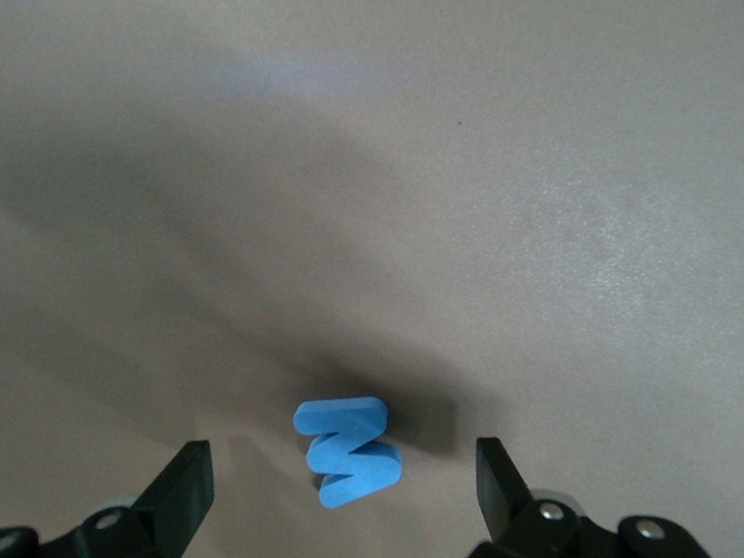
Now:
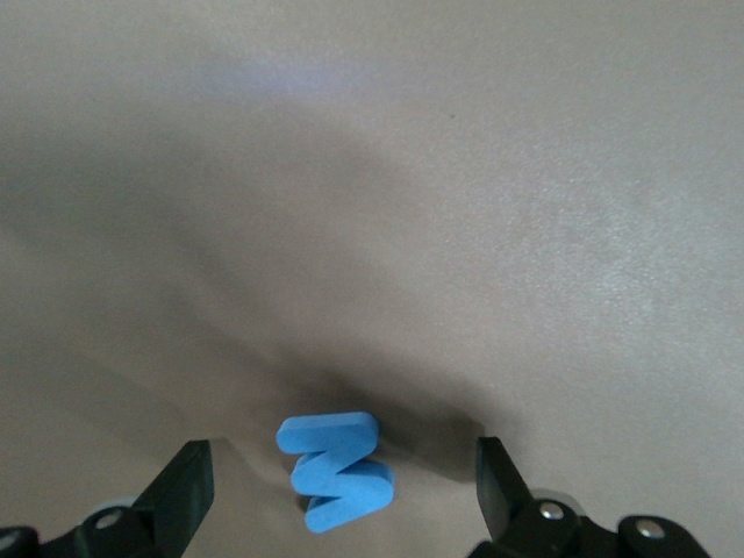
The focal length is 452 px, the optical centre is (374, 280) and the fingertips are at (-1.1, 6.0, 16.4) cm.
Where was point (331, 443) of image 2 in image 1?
[343, 425]
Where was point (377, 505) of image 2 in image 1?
[386, 482]
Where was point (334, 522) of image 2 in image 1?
[346, 498]
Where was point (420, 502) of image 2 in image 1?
[425, 481]
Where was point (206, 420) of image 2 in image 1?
[218, 402]
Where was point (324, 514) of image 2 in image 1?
[337, 491]
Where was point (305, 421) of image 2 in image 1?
[319, 405]
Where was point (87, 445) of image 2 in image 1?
[100, 427]
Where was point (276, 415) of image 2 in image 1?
[290, 399]
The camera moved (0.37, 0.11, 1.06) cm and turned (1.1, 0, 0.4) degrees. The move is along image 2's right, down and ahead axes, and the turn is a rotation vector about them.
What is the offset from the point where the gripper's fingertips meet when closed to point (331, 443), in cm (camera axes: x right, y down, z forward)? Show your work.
Match in image 1: (343, 425)
Lens distortion: small, but the point shifts too little to triangulate reliably
Depth by eye ≈ 14.2 cm
Right of the camera = (x - centre x) * depth / focal length = (331 - 374) * 14.2 / 452 = -1.4 cm
Down from the camera = (y - centre y) * depth / focal length = (443 - 280) * 14.2 / 452 = 5.1 cm
Offset = (right, down, depth) - fingertips = (-1.4, 5.1, 14.2) - (-1.1, 6.0, 16.4) = (-0.3, -0.9, -2.2) cm
Between the fingers? maybe
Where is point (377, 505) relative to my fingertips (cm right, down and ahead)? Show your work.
Match in image 1: (386, 482)
Lens distortion: small
With the camera's turn undone = (386, 482) rotated by (-1.1, 0, -0.4) degrees = (388, 492)
Shift in y = 492 - 505 = -13 px
Pixels from centre = 492 - 280 = 212 px
Depth = (focal length * move down - pixels from centre * move ahead) / shift = (452 * 0.11 - 212 * 1.06) / (-13) = (49.72 - 224.72) / (-13) = -175 / (-13) = 13.5 cm
Right of the camera = (x - centre x) * depth / focal length = (377 - 374) * 13.5 / 452 = 0.1 cm
Down from the camera = (y - centre y) * depth / focal length = (505 - 280) * 13.5 / 452 = 6.7 cm
Offset = (right, down, depth) - fingertips = (0.1, 6.7, 13.5) - (-1.1, 6.0, 16.4) = (1.2, 0.7, -2.9) cm
Between the fingers? maybe
